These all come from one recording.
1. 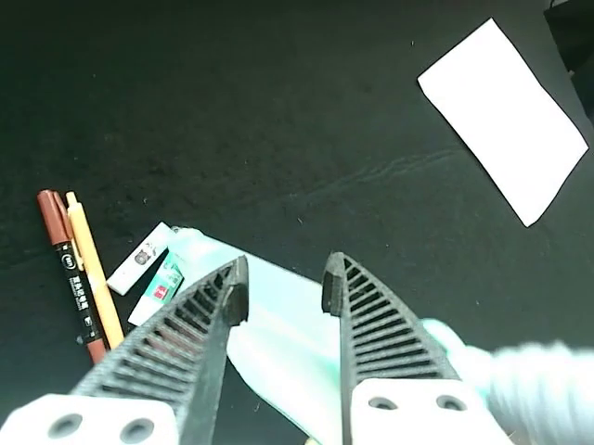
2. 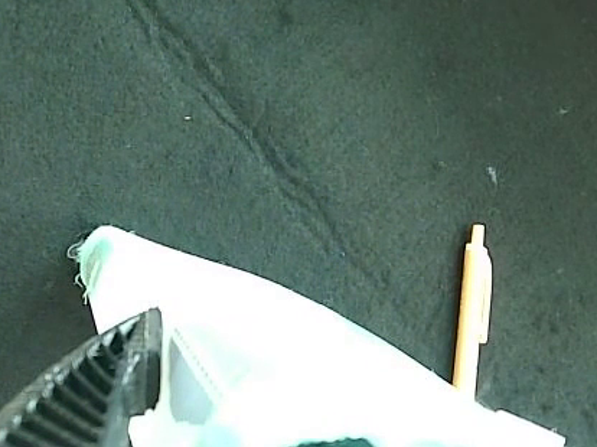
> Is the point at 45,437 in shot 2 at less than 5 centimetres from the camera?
No
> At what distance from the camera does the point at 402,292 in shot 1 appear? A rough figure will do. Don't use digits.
Thirty-nine centimetres
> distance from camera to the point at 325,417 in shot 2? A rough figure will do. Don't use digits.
Ten centimetres
